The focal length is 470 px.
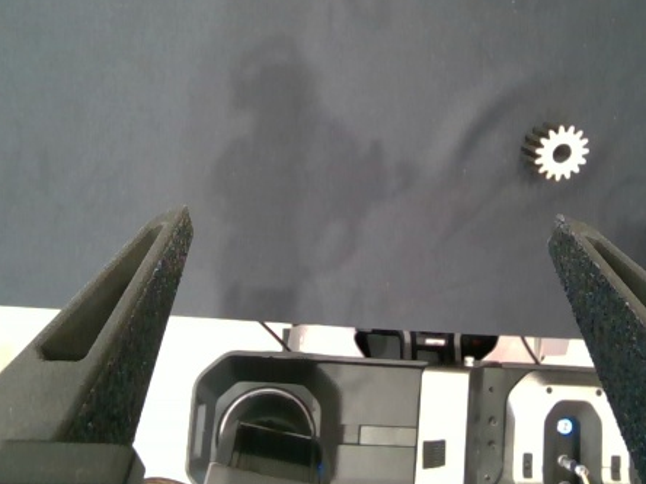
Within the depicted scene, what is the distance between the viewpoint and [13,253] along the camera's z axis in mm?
380

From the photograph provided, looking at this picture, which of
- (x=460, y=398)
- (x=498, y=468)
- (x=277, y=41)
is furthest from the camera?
(x=498, y=468)

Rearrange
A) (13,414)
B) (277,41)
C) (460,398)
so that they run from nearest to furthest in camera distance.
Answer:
(13,414)
(277,41)
(460,398)

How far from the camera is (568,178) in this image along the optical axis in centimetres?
38.6

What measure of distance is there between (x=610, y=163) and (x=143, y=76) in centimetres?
37.4

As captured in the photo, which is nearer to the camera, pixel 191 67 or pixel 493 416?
pixel 191 67

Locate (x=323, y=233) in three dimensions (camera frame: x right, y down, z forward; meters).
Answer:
(0.001, -0.007, 0.391)

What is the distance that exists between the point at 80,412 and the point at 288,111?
0.312 meters

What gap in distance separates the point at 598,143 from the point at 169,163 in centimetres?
34.2

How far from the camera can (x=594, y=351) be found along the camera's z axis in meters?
0.102

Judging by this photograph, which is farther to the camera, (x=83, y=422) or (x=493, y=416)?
(x=493, y=416)

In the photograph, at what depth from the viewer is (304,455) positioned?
341 millimetres

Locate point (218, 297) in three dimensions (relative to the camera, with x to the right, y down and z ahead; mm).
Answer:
(-89, 47, 406)

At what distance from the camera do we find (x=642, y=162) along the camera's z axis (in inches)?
15.15

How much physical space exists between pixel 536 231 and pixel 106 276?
0.382m

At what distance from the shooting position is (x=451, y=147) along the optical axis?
14.64 inches

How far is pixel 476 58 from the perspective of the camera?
34.9 cm

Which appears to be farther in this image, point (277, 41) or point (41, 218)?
point (41, 218)

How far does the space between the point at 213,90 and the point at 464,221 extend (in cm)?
22.6

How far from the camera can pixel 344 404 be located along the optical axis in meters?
0.480

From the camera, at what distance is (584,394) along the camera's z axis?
1.700 feet

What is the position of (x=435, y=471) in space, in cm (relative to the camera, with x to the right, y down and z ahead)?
(12.1, 24.6, 50.2)

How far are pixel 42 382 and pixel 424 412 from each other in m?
0.469
